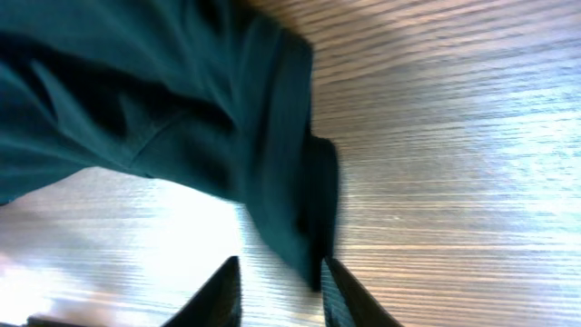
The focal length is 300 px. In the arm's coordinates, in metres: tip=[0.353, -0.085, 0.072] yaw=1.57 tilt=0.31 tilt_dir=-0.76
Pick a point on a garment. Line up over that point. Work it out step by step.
Garment: at (156, 86)
Spot straight below the gripper: (320, 138)
Offset right in the picture ≈ -0.093 m
Offset up in the picture ≈ 0.020 m
Picture right, in the arm's axes = (cos(yaw), sin(yaw)) = (cos(1.57), sin(1.57)) = (0.001, 1.000)
Picture up, in the arm's axes = (-sin(yaw), cos(yaw)) = (-1.000, 0.001)
Move = offset right × picture right + offset up × picture up = -0.093 × (0.001, 1.000) + 0.020 × (-1.000, 0.001) = (-0.020, -0.093) m
New position = tip + move = (0.353, -0.085) + (-0.020, -0.093) = (0.333, -0.178) m
Distance to move = √((-0.020)² + (-0.093)²) = 0.095 m
Lined up before moving (within 0.02 m)? 0.095 ≥ 0.02, so no
